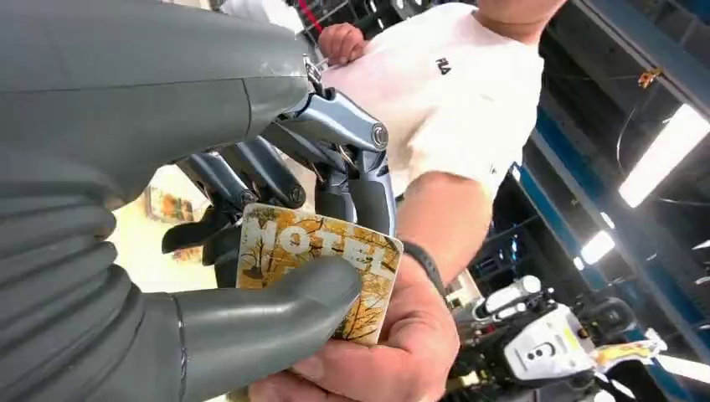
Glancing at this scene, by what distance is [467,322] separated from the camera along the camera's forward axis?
184.2 cm

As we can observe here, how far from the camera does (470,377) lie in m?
1.809

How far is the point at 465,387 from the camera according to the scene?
1.803m

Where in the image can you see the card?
[314, 251]
